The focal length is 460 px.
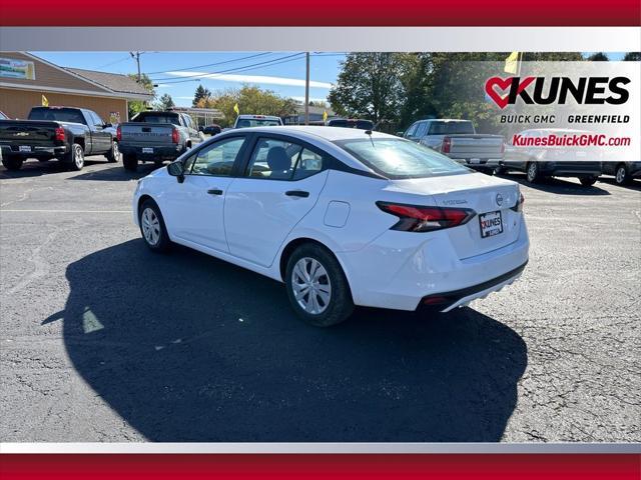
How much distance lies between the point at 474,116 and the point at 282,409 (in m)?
30.7

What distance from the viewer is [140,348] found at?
3.47 metres

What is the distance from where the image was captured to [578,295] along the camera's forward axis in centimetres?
463

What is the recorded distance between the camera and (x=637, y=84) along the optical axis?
58.2 ft

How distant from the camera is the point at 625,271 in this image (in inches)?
215

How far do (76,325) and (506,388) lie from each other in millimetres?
3344

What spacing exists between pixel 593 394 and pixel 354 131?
114 inches

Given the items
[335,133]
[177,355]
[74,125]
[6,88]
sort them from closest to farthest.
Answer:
[177,355] → [335,133] → [74,125] → [6,88]

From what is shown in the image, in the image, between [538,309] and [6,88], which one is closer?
[538,309]

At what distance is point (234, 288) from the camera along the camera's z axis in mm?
4672

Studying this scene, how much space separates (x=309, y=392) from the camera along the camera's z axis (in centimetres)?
293

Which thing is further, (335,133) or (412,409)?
(335,133)

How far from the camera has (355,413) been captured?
2742 mm

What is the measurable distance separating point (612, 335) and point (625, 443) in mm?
1606

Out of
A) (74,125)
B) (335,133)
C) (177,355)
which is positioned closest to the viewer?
(177,355)

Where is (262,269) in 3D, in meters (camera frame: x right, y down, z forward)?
(-0.53, 0.27, 4.23)

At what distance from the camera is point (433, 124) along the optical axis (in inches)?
573

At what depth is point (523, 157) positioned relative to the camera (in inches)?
583

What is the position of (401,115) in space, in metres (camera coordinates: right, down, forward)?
(7.29, -11.27, 41.62)

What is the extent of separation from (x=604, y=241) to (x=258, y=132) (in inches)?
217

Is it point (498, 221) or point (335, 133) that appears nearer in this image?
point (498, 221)

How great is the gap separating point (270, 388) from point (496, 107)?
98.8ft

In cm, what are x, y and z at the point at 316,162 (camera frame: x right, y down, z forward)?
(-3, -64, 380)
